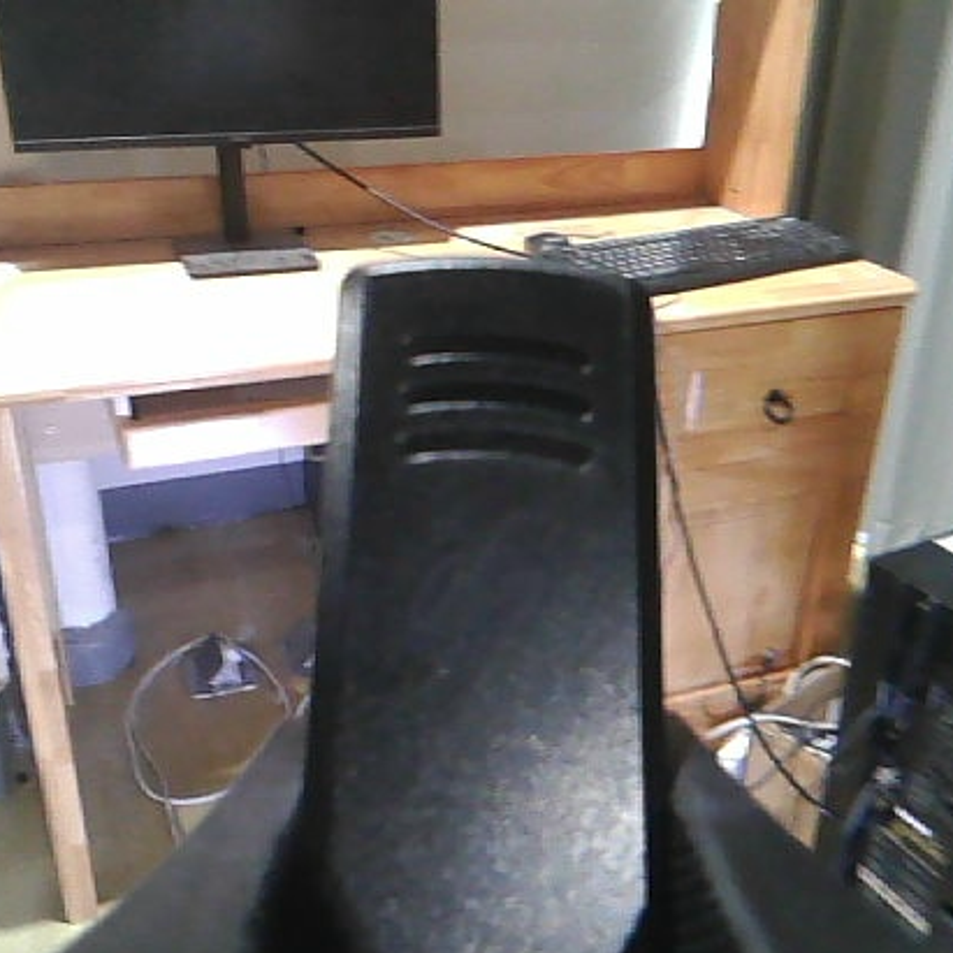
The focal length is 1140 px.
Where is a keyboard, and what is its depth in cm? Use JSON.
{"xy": [678, 260], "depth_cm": 147.4}
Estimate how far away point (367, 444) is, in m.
0.112
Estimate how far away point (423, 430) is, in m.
0.112
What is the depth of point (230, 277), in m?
1.439
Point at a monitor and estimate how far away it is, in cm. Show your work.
Location: (230, 75)
Edge pixels: (12, 127), (439, 127)
Apparent size = 439 − 12 = 427 px
Actual size ≈ 51.8 cm
Distance from the camera = focal length × actual size ÷ apparent size = 1140 × 51.8 ÷ 427 = 138.3 cm
